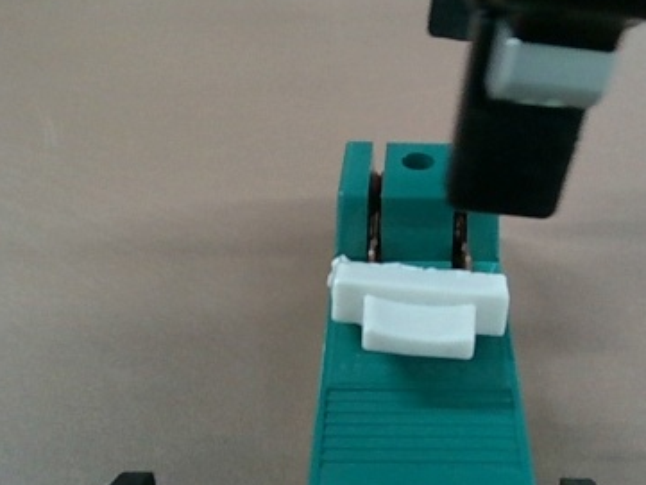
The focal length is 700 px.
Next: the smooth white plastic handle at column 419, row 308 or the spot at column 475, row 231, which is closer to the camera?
The smooth white plastic handle at column 419, row 308.
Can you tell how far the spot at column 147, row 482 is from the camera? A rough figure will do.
150 mm.
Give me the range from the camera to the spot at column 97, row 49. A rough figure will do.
382 mm.
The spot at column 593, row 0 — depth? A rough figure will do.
94 mm.
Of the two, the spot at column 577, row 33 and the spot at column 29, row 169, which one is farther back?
The spot at column 29, row 169.
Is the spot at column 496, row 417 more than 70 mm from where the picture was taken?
Yes.
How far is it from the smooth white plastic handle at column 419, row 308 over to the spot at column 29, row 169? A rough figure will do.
201 mm.
